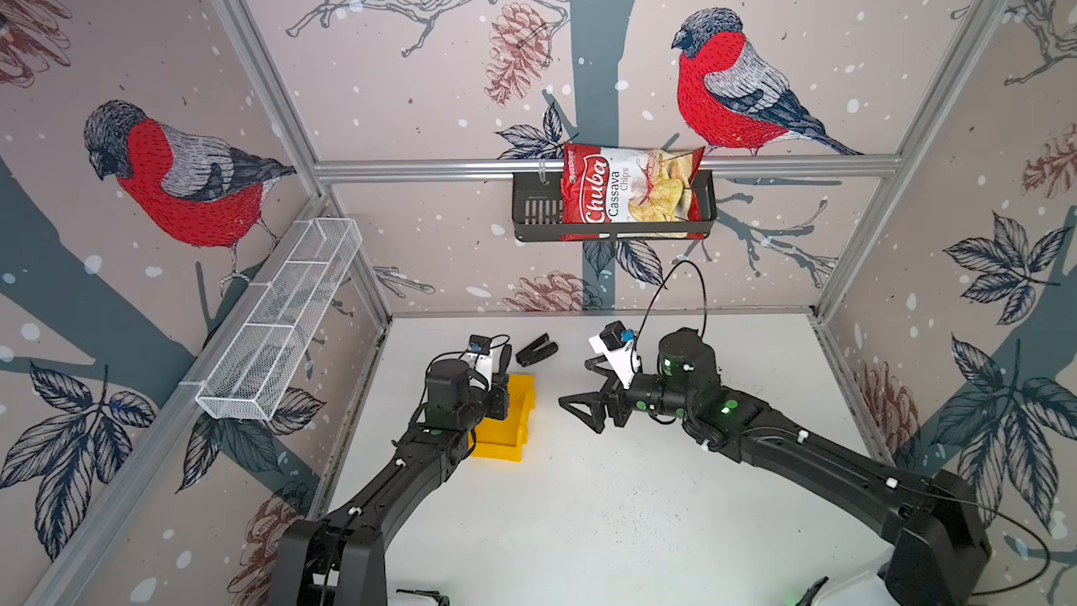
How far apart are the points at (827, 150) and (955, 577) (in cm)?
82.5
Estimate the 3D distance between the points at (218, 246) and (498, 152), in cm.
52.0
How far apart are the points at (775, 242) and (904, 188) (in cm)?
26.7
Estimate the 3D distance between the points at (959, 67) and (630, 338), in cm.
76.8
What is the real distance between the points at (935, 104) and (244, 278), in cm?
126.7
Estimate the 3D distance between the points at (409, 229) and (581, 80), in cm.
51.4
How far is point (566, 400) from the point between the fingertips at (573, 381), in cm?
5.7
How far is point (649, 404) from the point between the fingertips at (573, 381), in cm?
14.0
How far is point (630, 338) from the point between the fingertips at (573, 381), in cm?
14.8
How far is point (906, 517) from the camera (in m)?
0.435
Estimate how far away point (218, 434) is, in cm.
72.2
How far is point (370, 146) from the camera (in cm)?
92.5
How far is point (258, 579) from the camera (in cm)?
80.2
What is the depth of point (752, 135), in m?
0.926
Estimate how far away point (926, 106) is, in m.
0.852
